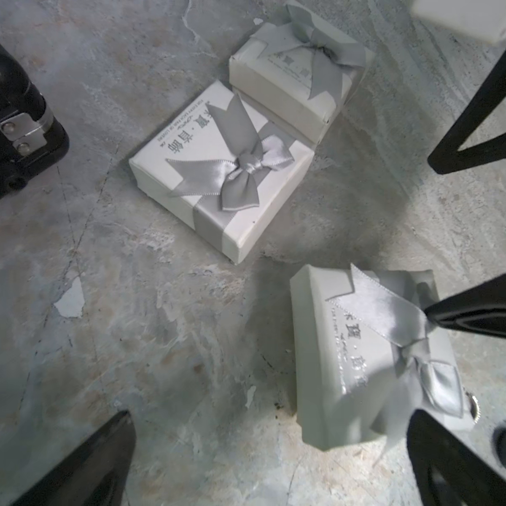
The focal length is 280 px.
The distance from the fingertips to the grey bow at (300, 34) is 21.0cm.
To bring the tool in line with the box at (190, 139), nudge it left.
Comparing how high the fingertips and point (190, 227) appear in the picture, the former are lower.
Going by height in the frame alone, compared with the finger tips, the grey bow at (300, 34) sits higher.
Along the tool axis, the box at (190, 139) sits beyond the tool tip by 10.4cm.
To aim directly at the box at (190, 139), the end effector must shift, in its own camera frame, up.
